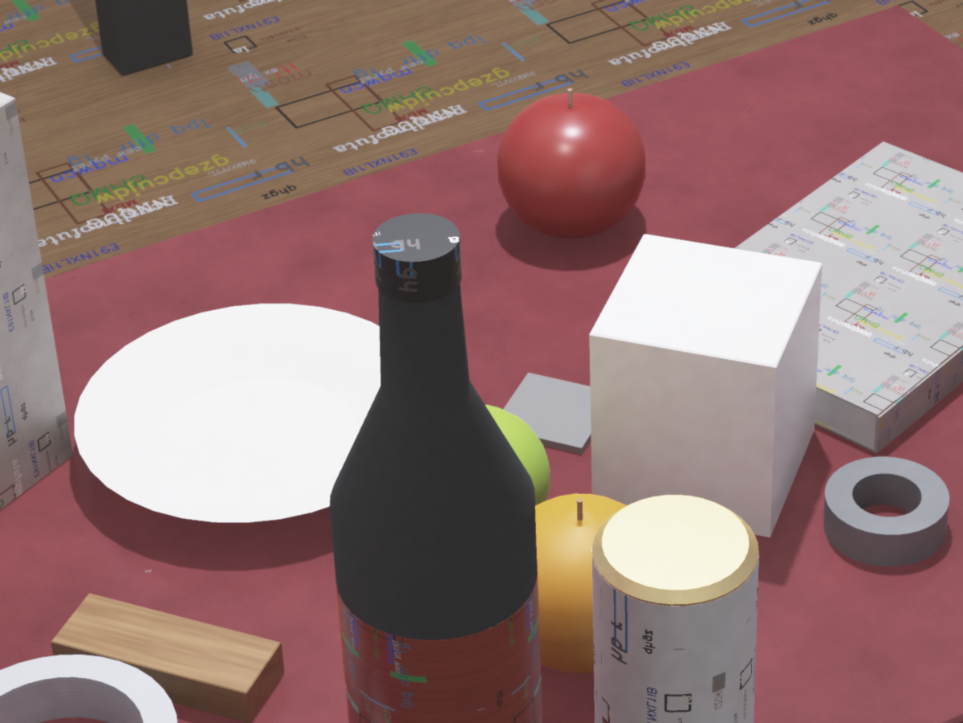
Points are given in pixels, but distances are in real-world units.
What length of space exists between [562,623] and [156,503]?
0.738 ft

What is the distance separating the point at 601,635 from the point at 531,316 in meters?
0.354

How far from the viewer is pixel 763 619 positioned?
1.196m

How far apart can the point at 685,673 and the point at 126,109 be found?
211.8 centimetres

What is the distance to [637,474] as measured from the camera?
1.246 m

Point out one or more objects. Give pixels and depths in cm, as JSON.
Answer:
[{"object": "bottle", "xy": [433, 515], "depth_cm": 94.6}, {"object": "plate", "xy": [232, 411], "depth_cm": 132.9}]

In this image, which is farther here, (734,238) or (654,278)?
(734,238)

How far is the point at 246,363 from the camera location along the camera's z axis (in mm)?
1355

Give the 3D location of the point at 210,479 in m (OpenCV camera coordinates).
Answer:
(-0.131, 0.057, 1.286)

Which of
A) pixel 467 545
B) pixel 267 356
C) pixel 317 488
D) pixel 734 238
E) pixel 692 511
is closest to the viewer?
pixel 467 545

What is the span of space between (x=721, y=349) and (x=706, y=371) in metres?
0.012

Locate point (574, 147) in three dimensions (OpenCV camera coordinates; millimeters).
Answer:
(49, -113, 1402)

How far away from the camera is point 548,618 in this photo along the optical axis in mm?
1131

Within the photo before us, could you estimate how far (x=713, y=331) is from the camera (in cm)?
120.5

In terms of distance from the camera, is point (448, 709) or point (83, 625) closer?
point (448, 709)

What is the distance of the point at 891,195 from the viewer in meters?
1.431

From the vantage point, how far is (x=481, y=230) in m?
1.461

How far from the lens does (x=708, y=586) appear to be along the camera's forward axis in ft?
3.386
